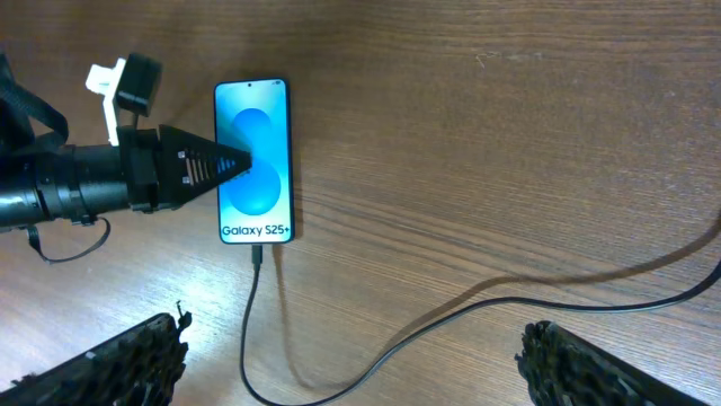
fingertip centering move for the phone at x=251, y=100: left 10.6 cm, up 1.3 cm
remaining TCP advance to the phone at x=251, y=100: 29.6 cm
